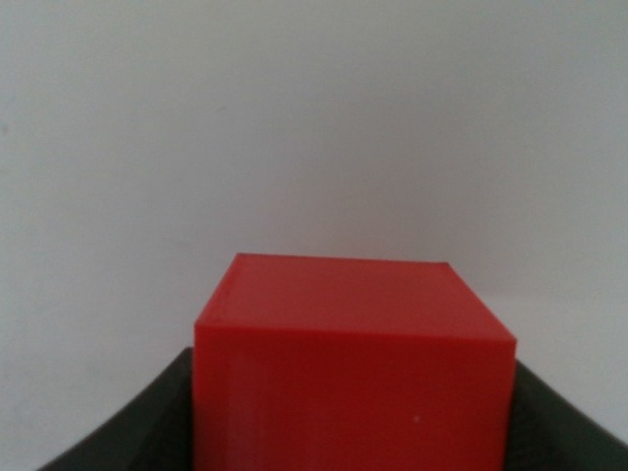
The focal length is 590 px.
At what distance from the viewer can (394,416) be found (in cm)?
10.3

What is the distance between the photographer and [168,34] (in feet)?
0.538

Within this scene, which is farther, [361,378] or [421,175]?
[421,175]

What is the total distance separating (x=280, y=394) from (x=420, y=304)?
0.041 m

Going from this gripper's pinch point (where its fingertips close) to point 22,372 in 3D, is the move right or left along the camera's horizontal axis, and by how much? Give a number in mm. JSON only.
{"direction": "left", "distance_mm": 97}

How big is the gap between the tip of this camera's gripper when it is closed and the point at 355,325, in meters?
0.020

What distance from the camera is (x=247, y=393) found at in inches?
3.99

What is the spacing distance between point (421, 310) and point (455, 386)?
0.070ft

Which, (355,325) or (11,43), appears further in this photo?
(11,43)

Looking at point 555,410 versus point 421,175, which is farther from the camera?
point 421,175

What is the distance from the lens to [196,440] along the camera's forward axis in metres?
0.100

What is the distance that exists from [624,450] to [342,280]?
0.076m

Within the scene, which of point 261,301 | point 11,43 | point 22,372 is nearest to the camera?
point 261,301

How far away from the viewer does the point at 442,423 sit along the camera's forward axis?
0.103 meters

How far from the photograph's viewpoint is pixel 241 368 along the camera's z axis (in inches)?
3.96

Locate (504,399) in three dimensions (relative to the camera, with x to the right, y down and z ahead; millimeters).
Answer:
(32, 27, 99)

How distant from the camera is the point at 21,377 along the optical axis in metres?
0.187

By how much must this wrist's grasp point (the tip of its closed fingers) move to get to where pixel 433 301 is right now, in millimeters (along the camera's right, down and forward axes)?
(21, -17, 11)

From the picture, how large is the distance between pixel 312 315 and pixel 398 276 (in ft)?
0.161

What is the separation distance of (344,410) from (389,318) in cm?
2.0

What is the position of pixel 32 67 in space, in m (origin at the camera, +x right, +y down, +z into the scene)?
(-0.079, -0.047, 0.166)

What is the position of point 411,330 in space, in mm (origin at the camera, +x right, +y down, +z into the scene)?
(17, 17, 105)

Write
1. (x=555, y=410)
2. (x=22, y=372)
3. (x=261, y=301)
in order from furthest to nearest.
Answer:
(x=22, y=372), (x=261, y=301), (x=555, y=410)

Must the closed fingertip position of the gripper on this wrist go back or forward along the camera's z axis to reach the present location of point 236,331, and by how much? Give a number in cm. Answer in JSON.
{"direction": "back", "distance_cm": 1.9}

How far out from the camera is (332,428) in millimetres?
103

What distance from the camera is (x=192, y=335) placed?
18.5 centimetres
